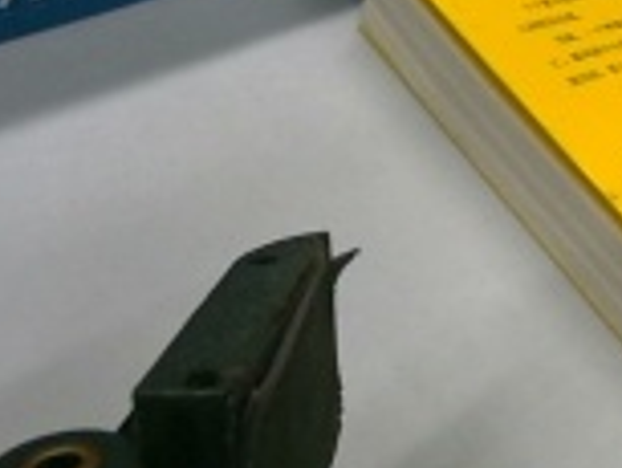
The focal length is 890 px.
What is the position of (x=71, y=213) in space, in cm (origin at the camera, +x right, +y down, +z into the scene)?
(-4.1, -0.4, 16.8)

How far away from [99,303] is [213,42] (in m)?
0.07

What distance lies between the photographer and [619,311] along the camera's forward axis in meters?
0.16

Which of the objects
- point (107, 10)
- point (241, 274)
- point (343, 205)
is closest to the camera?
point (241, 274)

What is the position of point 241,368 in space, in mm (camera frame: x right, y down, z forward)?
(-5, 11, 75)

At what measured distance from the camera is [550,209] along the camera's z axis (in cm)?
16.7

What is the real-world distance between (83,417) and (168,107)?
0.224 feet

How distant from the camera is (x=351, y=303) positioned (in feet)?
0.53

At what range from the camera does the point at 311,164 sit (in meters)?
0.18

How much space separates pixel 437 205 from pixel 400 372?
0.04 meters

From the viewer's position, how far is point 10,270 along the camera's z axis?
16.0cm

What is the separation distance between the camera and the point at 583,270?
0.535 feet

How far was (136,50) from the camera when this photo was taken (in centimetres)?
19.6

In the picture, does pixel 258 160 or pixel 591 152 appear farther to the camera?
pixel 258 160

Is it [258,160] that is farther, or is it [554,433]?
[258,160]

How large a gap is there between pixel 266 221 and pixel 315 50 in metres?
0.05

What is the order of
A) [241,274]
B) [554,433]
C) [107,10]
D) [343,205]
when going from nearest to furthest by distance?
[241,274] < [554,433] < [343,205] < [107,10]

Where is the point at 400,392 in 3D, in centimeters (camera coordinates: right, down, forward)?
(1.6, 2.7, 15.0)

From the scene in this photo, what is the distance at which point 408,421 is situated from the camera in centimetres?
14.7

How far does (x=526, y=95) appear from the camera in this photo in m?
0.16

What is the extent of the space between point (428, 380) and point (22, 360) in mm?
65

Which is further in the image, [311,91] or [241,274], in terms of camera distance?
[311,91]
